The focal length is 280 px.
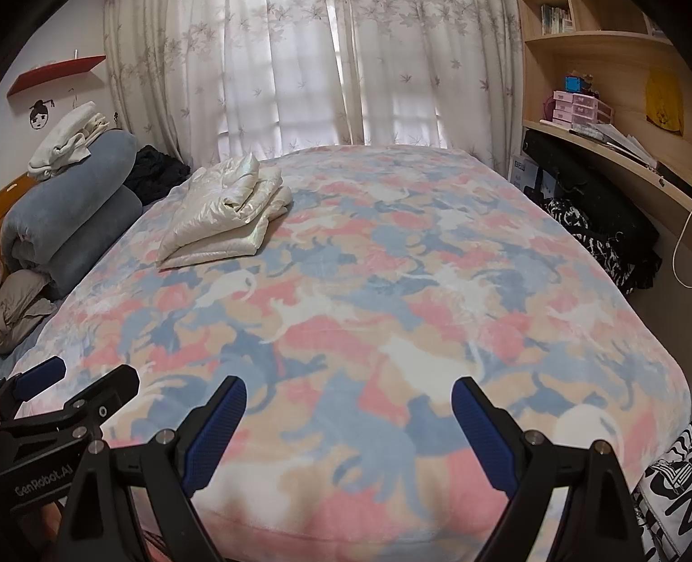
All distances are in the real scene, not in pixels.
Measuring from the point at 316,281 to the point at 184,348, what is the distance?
24.0 centimetres

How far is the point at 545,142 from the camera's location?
853mm

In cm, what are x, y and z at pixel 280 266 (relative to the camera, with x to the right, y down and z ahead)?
(-12.1, -2.8, 50.6)

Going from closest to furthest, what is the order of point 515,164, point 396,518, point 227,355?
point 396,518 → point 227,355 → point 515,164

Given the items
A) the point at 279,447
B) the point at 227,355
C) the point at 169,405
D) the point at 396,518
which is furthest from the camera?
the point at 227,355

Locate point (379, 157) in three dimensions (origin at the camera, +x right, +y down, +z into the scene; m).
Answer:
(0.140, -0.520, 1.079)

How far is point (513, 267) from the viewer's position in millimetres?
456

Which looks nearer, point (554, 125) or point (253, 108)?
point (554, 125)

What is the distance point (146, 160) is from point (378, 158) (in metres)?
1.221

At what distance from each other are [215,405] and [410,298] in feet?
1.164

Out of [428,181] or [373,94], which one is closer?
[428,181]

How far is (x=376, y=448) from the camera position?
22.9 cm

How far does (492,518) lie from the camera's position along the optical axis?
0.149 meters

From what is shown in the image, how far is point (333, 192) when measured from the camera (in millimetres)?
796

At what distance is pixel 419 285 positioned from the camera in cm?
42.9

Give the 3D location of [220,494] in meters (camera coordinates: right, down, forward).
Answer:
(-0.123, 0.201, 0.187)

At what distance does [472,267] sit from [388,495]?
0.396 m

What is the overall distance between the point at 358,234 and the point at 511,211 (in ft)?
1.424

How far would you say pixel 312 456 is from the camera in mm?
227

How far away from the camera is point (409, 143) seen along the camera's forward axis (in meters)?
1.372

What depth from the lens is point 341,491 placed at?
7.66 inches

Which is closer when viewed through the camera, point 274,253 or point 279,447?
point 279,447

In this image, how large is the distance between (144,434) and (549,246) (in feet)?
2.624
